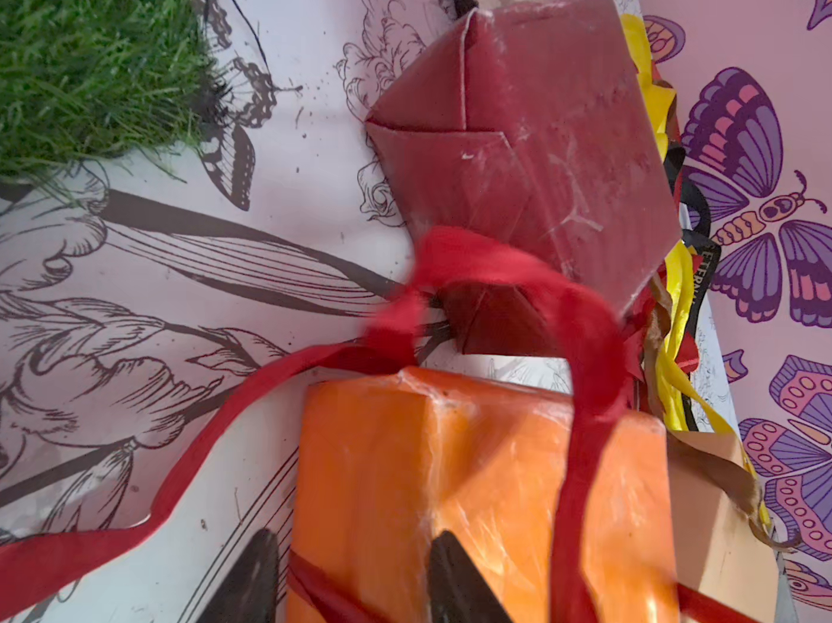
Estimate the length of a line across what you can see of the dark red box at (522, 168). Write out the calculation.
Physical span ≈ 14.3 cm
Opposite edges: (398, 204), (651, 132)
Apparent span = √((651 - 398)² + (204 - 132)²) = 263 px
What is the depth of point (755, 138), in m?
0.471
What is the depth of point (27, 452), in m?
0.116
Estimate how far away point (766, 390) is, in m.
0.520
